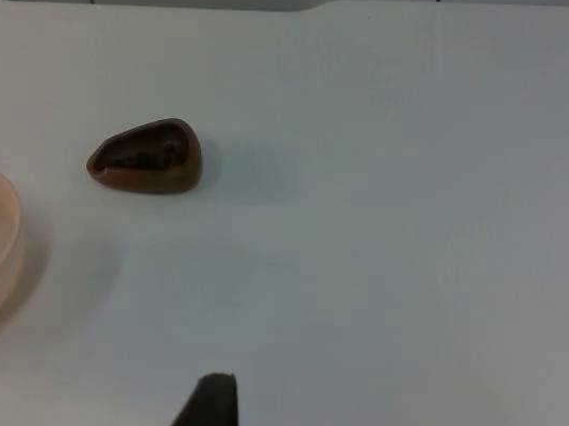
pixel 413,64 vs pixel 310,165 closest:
pixel 310,165
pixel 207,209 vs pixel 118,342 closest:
pixel 118,342
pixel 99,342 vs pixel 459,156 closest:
pixel 99,342
